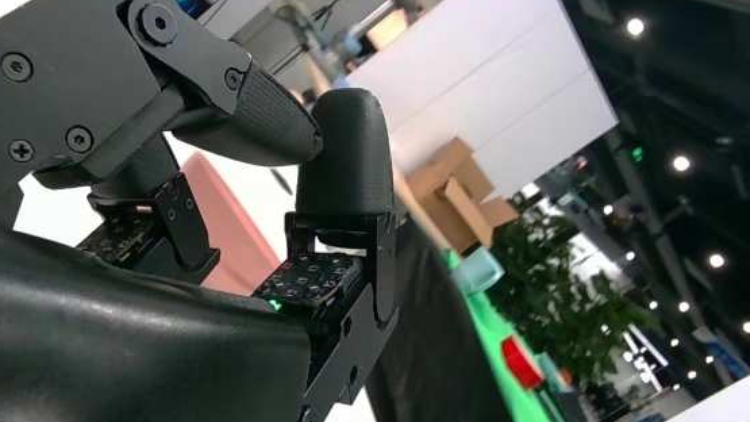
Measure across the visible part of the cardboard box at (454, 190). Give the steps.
Real size ≈ 47.9 cm
Edge pixels: (431, 157), (491, 240)
Apparent size = √((491 - 431)² + (240 - 157)²) = 102 px
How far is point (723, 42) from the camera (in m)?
3.251
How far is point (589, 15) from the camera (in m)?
4.223
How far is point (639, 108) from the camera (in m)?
4.375
